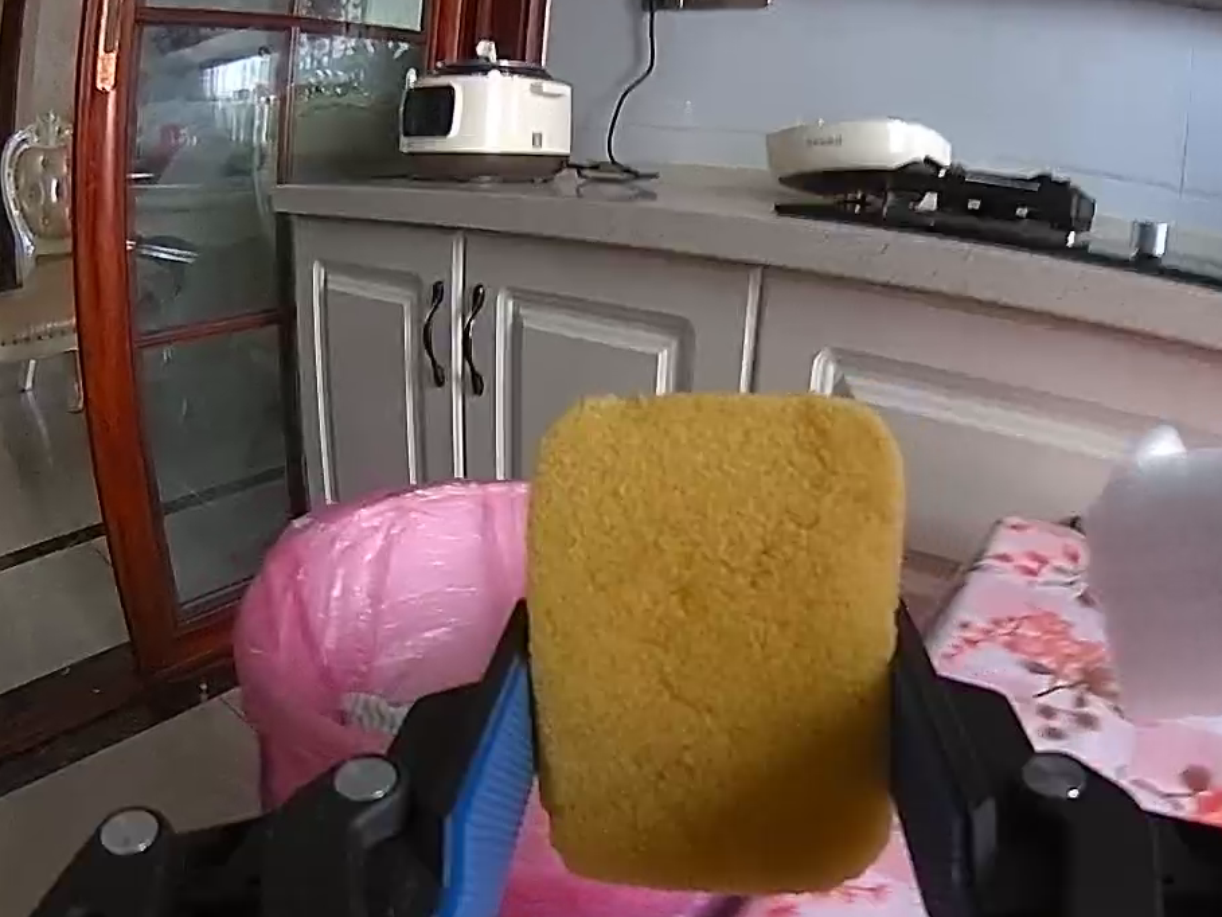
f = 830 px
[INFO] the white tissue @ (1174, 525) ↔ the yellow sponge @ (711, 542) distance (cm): 10.4
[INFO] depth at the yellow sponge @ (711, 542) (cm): 10.2
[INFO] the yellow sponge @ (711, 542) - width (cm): 4.6
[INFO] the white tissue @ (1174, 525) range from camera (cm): 14.8
